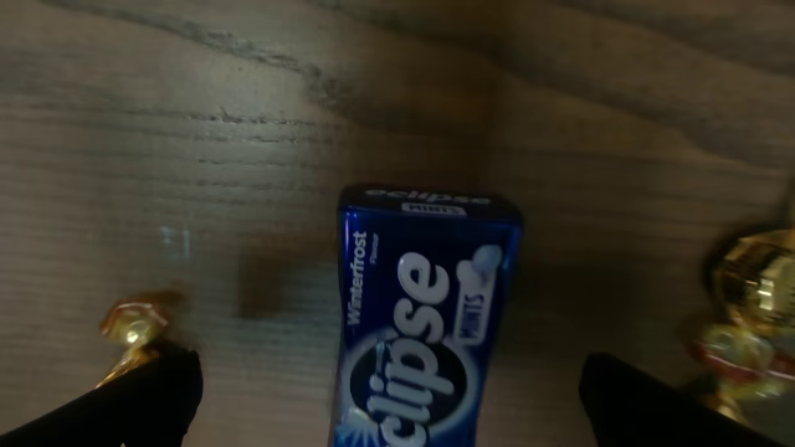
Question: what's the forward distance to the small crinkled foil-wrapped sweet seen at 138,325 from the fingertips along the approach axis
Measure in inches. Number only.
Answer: 0.3

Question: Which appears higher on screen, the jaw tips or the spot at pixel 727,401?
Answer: the jaw tips

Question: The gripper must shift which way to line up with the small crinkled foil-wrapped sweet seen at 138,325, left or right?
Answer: left

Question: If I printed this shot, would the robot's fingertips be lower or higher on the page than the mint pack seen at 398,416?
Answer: higher

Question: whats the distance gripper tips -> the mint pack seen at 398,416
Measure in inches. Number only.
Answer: 0.6

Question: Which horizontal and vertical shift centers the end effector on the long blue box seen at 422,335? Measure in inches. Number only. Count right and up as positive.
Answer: [+0.2, +0.6]

